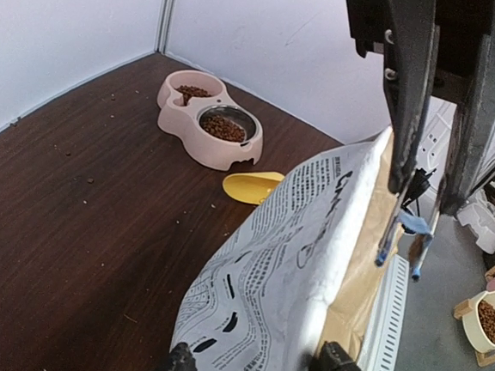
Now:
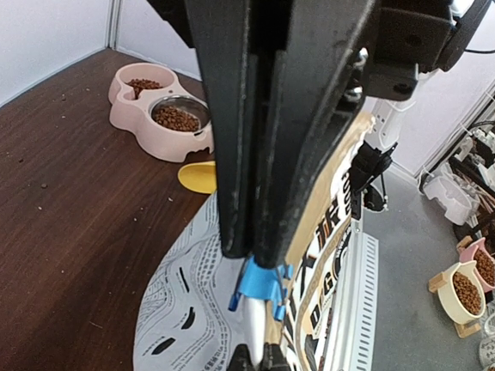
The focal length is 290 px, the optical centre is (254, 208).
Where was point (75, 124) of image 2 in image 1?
[123, 124]
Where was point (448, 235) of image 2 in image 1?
[477, 263]
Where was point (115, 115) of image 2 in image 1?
[163, 119]
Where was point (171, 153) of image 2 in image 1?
[216, 161]
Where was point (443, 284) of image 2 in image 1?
[468, 311]
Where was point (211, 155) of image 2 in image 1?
[256, 165]
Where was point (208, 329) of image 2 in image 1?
[249, 334]
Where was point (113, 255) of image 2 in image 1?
[154, 254]
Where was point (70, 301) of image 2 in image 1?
[107, 294]
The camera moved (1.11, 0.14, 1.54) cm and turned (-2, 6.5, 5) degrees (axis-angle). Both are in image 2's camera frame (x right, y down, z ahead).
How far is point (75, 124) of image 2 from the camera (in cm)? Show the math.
Same point in image 1: (123, 124)
Lens distortion: too large to triangulate
Depth ≈ 46.7 cm
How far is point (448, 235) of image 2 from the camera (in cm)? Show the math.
Same point in image 1: (477, 263)
Lens distortion: too large to triangulate
Depth ≈ 63.8 cm
